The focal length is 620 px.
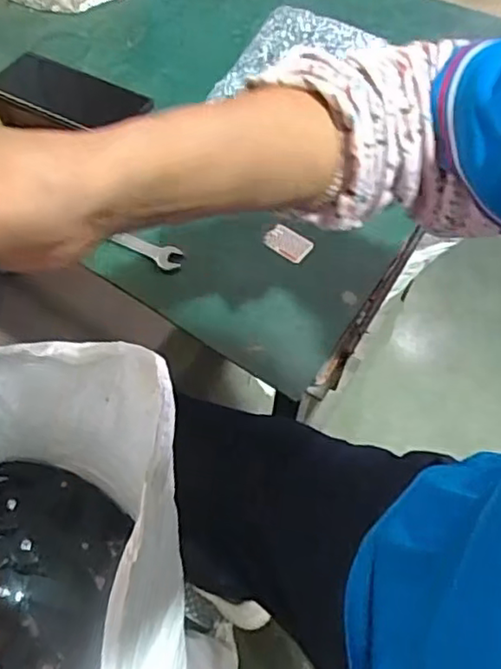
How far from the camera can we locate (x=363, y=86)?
0.961 feet

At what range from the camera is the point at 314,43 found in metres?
0.641

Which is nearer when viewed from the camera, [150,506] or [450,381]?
[150,506]

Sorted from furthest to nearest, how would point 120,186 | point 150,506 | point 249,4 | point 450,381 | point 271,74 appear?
point 450,381 → point 249,4 → point 150,506 → point 271,74 → point 120,186

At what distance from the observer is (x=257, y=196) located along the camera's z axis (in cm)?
30.5

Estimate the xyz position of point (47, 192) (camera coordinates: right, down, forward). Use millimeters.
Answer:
(-76, -53, 224)

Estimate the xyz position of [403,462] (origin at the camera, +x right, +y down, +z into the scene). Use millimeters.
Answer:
(132, 110, 579)

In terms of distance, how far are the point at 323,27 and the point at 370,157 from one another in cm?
41.9

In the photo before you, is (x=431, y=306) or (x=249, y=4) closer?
(x=249, y=4)

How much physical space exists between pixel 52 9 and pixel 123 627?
0.647 metres

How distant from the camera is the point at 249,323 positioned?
1.698 ft

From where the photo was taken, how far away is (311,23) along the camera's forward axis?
645 mm

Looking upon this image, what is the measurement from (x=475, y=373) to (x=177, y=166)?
3.870ft

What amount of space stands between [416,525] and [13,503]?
365 mm

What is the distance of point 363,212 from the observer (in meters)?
0.343

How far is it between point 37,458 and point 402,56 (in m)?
0.502

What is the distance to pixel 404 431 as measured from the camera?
1.289 metres

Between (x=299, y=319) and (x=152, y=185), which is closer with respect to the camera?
(x=152, y=185)

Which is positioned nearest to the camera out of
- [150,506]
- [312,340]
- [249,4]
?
[150,506]

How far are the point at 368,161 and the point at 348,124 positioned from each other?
0.022 meters

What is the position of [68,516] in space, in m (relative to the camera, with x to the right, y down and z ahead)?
(-0.171, 0.169, 0.591)

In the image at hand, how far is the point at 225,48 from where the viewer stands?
28.18 inches

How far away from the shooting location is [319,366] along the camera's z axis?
51.3cm
